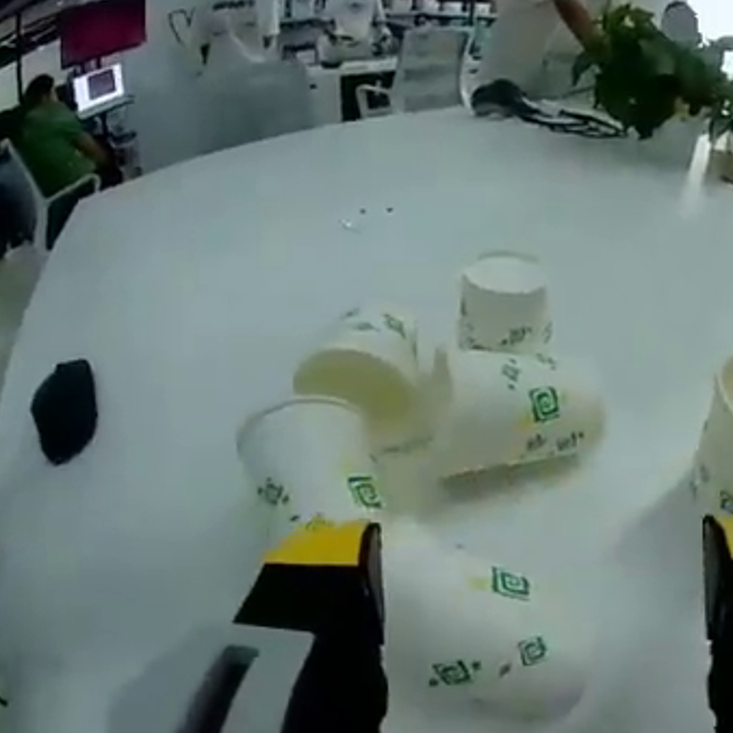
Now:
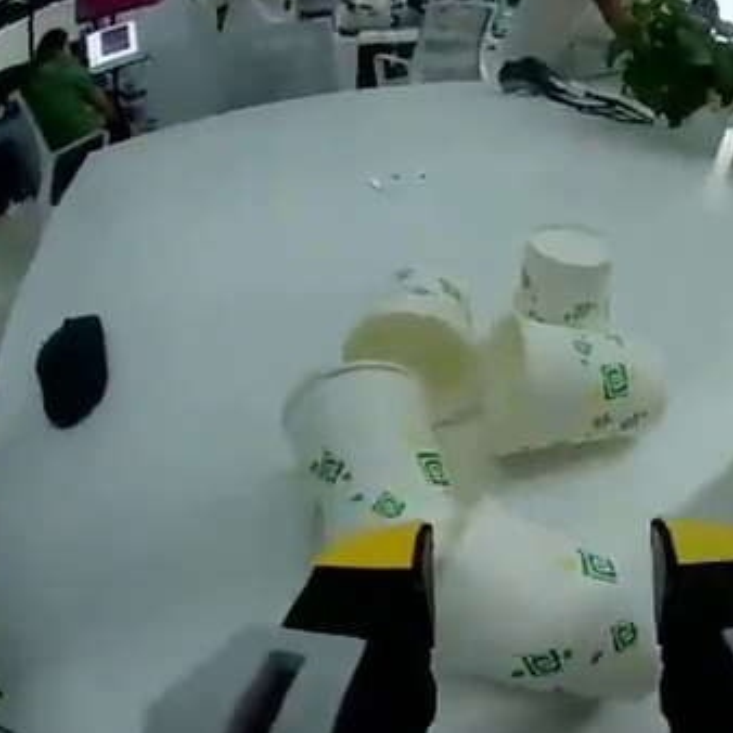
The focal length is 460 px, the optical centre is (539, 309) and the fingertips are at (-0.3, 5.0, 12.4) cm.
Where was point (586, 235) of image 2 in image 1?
[523, 262]
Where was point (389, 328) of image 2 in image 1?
[331, 364]
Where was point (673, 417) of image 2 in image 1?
[614, 436]
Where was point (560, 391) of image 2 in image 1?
[489, 416]
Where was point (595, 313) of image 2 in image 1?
[531, 337]
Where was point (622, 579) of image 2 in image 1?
[535, 596]
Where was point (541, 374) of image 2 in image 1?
[469, 400]
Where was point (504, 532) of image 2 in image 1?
[416, 551]
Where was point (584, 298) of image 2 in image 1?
[518, 323]
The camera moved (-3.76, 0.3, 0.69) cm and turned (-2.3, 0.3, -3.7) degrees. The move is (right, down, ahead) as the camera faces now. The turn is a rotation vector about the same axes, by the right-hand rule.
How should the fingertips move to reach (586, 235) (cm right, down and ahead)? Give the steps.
Match in image 1: (523, 262)
Lens distortion: small
Corrected for the turn = (523, 262) rotated by (2.3, -0.3, 3.7) degrees = (524, 242)
Parallax in x = 524 − 586 = -62 px
Pixels from centre = 524 − 539 = -15 px
Depth = (focal length × move right − pixels from centre × move ahead) / parallax = (460 × (-3.76) − (-15) × 0.69) / (-62) = (-1729.6 − (-10.35)) / (-62) = -1719.25 / (-62) = 27.7 cm
Right of the camera = (x − centre x) × depth / focal length = (586 − 539) × 27.7 / 460 = 2.8 cm
Down from the camera = (y − centre y) × depth / focal length = (235 − 309) × 27.7 / 460 = -4.5 cm
From the fingertips = (right, down, depth) − fingertips = (2.8, -4.5, 27.7) − (-0.3, 5.0, 12.4) = (3.1, -9.5, 15.3) cm
Is that point where the fingertips would close? no
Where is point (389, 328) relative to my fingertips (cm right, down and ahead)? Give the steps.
Match in image 1: (331, 364)
Lens distortion: too large to triangulate
Estimated depth ≈ 21.0 cm
Right of the camera ≈ -7.1 cm
Down from the camera ≈ 0.9 cm
From the fingertips = (right, down, depth) − fingertips = (-7.1, 0.9, 21.0) − (-0.3, 5.0, 12.4) = (-6.8, -4.1, 8.6) cm
Is that point where the fingertips would close? no
